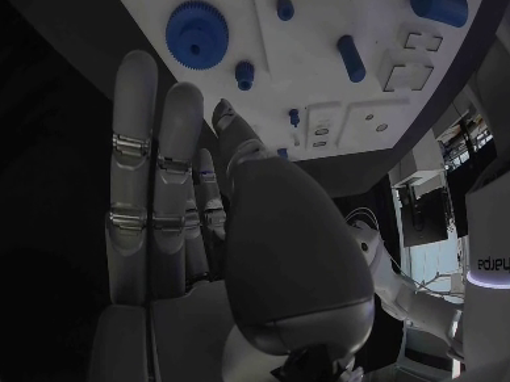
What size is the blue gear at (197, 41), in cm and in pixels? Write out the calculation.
Real size ≈ 5.5 cm
Edges: (197, 0), (197, 68)
Size in the image = 68 - 0 = 68 px
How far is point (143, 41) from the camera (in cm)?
15.6
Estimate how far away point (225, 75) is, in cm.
19.8
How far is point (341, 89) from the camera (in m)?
0.206
